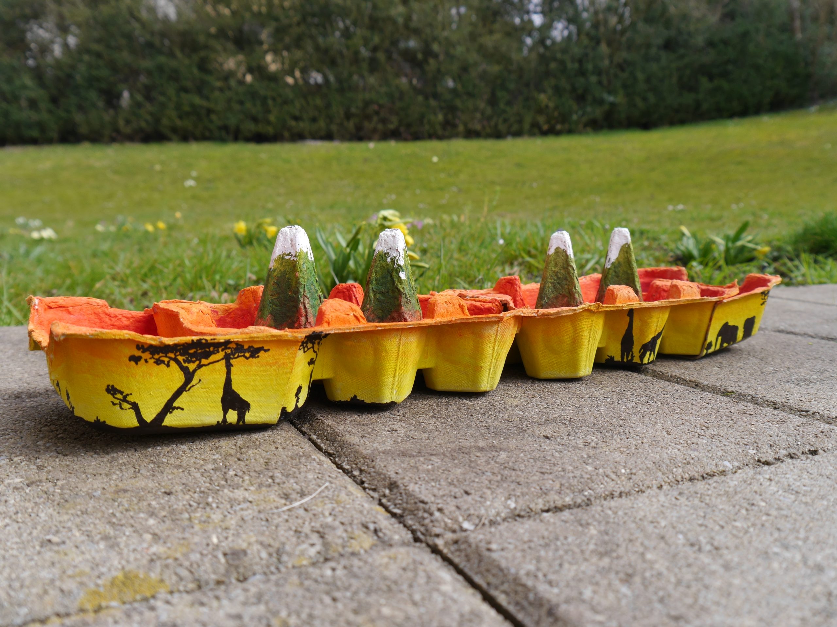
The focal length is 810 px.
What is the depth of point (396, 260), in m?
0.364
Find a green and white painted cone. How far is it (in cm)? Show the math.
Pixel: (290, 283)
Edges: (285, 328), (295, 226)
Size in pixels = sqrt((295 - 285)**2 + (328 - 226)**2) = 102 px
Physical size ~ 4.6 cm
Distance = focal length * physical size / size in pixels = 810 * 4.6 / 102 = 36.5 cm
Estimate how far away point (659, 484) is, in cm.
28.3
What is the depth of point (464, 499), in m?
0.272
